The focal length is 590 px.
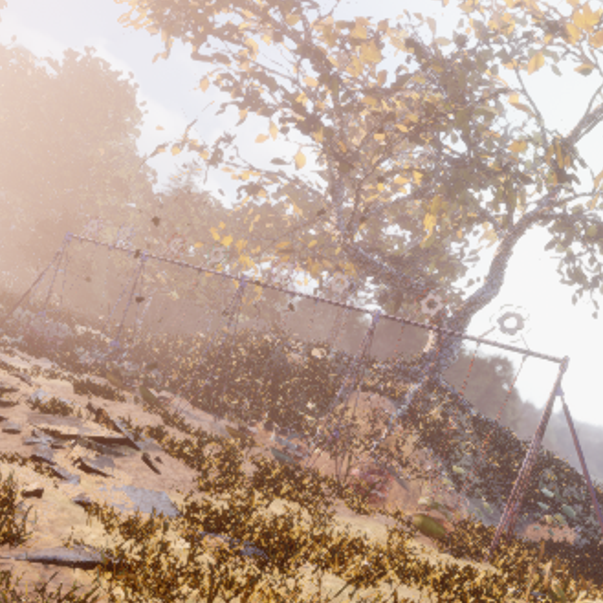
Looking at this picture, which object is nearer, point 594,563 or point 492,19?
point 594,563

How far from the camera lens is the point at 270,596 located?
699cm

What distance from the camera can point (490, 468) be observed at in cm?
2860

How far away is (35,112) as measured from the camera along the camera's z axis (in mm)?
64775

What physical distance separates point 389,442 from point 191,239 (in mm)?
46582

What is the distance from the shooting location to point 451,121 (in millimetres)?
28869

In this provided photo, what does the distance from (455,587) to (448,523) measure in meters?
8.56

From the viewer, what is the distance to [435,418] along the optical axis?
29.8 metres

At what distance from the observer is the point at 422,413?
2987 centimetres

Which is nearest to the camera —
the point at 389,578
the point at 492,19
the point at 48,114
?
the point at 389,578

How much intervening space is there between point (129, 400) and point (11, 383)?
21.7 ft

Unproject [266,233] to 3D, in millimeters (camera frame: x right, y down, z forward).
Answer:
(-3969, -6774, 61775)

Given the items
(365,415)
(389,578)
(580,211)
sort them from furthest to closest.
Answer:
(580,211), (365,415), (389,578)

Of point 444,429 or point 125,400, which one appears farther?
point 444,429

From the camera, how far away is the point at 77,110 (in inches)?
2575

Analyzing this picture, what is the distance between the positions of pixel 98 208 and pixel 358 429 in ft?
156

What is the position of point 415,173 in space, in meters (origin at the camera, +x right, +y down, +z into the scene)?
(6.64, -7.62, 37.93)

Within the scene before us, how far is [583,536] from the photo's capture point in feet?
82.0

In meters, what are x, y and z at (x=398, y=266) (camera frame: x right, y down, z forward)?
(6.28, -2.14, 41.23)

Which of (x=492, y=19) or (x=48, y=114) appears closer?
(x=492, y=19)

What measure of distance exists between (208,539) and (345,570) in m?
2.37

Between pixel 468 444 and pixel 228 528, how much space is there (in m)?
20.8

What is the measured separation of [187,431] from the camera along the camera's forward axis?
19.9 m
